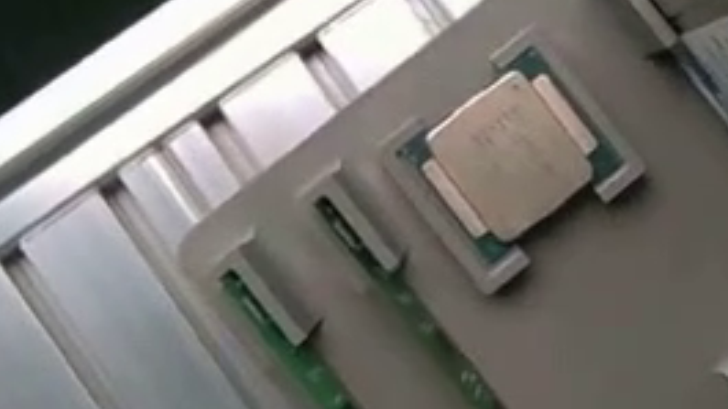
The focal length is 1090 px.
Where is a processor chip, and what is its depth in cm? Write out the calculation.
Position in the image: (509, 160)
Edges: (448, 204), (570, 110)
Apparent size = √((570 - 448)² + (204 - 110)²) = 154 px
Real size ≈ 4.8 cm
Distance = focal length · real size / apparent size = 1090 · 4.8 / 154 = 34.0 cm
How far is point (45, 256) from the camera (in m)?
0.35
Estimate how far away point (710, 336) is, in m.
0.35
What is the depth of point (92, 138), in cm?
35.7
